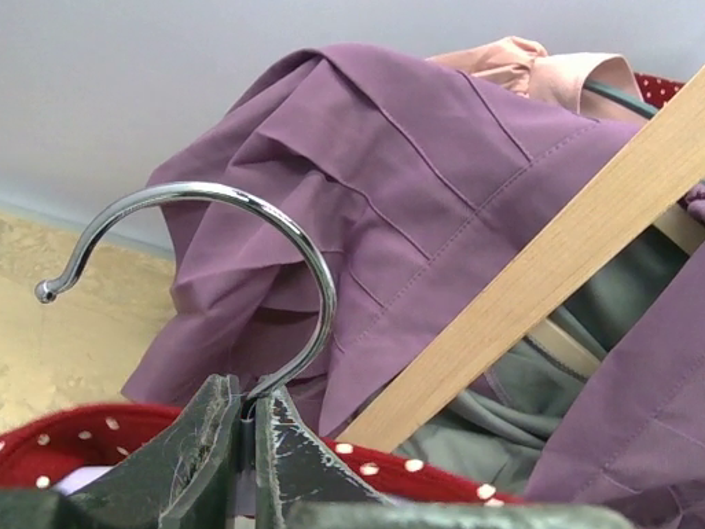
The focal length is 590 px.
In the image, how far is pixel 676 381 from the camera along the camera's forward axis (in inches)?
12.62

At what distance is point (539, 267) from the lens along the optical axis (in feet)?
0.740

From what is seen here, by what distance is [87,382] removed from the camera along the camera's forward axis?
1.895ft

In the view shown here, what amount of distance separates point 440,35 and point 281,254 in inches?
14.92

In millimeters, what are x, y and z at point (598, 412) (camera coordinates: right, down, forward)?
(128, 78, 324)

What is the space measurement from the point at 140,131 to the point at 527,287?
56.8 centimetres

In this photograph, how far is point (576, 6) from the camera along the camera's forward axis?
0.648 metres

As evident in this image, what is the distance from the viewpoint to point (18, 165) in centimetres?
67.8

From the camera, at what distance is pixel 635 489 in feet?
1.123

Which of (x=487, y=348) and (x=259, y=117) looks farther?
(x=259, y=117)

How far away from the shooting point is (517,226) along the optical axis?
0.342 metres

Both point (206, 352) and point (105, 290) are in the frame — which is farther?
point (105, 290)

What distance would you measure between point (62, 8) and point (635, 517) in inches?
25.86

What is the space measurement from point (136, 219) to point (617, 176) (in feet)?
2.176

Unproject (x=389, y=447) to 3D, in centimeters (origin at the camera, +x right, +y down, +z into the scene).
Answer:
(1.7, 8.8, 28.4)

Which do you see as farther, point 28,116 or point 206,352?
point 28,116

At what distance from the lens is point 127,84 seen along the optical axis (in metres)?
0.636
